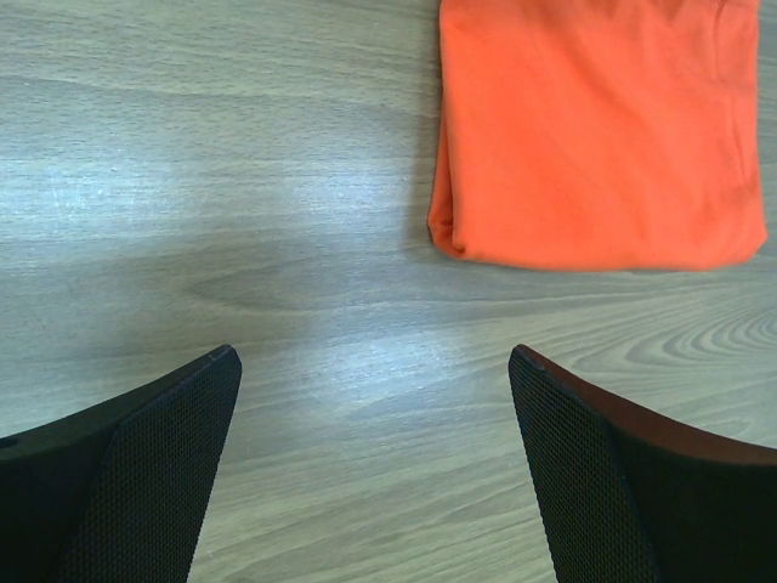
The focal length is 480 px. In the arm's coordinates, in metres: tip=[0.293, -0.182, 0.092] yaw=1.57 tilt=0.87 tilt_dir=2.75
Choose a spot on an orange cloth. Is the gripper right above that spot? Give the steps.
Orange cloth: at (600, 146)
Where the gripper would land: (309, 325)
Error right in the image ≈ 0.145 m
Error up in the image ≈ 0.087 m
Image right, in the arm's axes = (cos(yaw), sin(yaw)) = (cos(1.57), sin(1.57)) = (0.001, 1.000)
Image up, in the arm's axes = (-sin(yaw), cos(yaw)) = (-1.000, 0.001)
Move = error right * image right + error up * image up = 0.145 * (0.001, 1.000) + 0.087 * (-1.000, 0.001) = (-0.087, 0.145) m
New position = tip + move = (0.293, -0.182) + (-0.087, 0.145) = (0.206, -0.037) m
Length of the move = sqrt((-0.087)^2 + 0.145^2) = 0.169 m
Lined up (within 0.02 m)? 0.169 >= 0.02, so no
